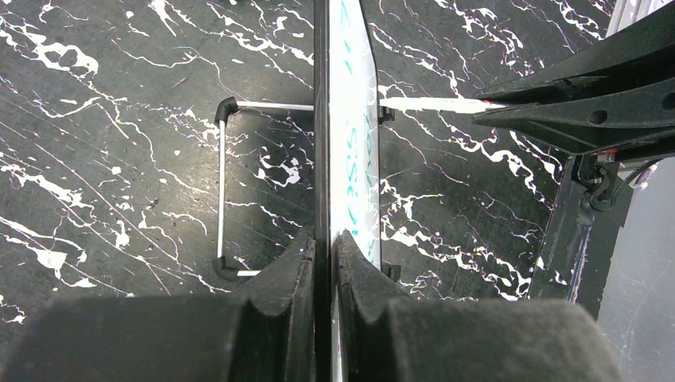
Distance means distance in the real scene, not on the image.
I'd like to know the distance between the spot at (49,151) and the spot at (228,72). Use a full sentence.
A string stretched from the spot at (49,151) to the spot at (228,72) would measure 6.1 inches.
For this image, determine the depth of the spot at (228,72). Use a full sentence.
The z-distance from the camera to the spot at (228,72) is 12.4 inches.
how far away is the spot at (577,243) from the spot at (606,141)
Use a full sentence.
The segment joining the spot at (606,141) and the spot at (577,243) has a length of 11.7 inches.
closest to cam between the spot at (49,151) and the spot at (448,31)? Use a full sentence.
The nearer to the camera, of the spot at (49,151) and the spot at (448,31), is the spot at (49,151).
